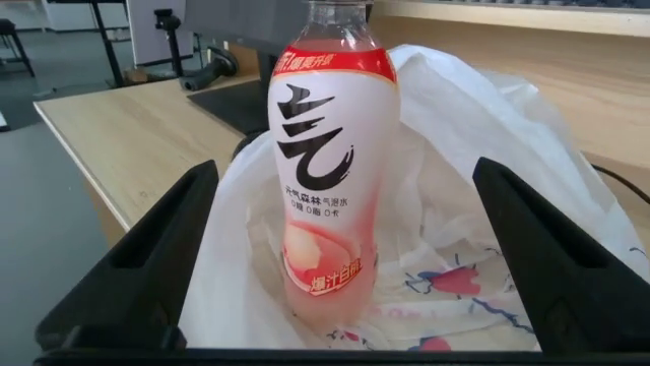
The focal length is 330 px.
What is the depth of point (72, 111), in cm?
54.7
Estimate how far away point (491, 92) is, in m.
0.226
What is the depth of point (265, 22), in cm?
47.3
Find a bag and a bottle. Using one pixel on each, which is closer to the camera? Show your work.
Bag: pixel (448, 306), depth: about 22.6 cm
Bottle: pixel (332, 89), depth: about 12.8 cm
Compare the depths: 12.8 < 22.6
Answer: bottle
